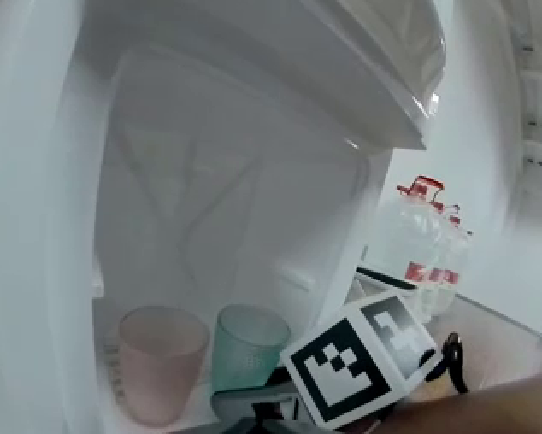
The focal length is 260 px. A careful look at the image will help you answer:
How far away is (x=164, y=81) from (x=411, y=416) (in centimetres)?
36.5

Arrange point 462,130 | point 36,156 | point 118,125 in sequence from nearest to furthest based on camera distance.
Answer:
1. point 36,156
2. point 118,125
3. point 462,130

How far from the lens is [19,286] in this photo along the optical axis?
8.1 centimetres

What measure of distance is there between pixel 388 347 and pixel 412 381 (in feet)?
0.082

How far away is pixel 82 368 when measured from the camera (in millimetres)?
109

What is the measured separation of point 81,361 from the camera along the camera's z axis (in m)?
0.108

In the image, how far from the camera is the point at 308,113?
0.205 m

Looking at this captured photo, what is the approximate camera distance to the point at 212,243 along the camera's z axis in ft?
1.151

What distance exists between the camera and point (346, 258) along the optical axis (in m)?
0.275

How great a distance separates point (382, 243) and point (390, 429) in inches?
31.78

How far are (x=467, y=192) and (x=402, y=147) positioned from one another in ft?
6.528

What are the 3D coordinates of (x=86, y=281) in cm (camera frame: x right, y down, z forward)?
(-9.7, 2.8, 11.3)

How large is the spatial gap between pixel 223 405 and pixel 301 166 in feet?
0.919

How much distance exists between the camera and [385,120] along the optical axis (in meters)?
0.215

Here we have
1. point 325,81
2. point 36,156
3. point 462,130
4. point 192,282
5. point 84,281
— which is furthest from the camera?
point 462,130

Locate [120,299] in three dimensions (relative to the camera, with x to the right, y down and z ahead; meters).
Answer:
(-0.185, 0.093, 0.273)

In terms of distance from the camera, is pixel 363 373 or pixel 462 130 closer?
pixel 363 373

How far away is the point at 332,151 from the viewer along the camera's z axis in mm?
283

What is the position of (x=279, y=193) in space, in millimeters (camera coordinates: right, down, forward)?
(11, -30, 344)

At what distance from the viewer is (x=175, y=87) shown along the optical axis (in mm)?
270

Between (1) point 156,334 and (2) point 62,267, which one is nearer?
(2) point 62,267

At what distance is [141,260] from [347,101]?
0.270 meters

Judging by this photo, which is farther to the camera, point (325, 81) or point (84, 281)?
point (325, 81)
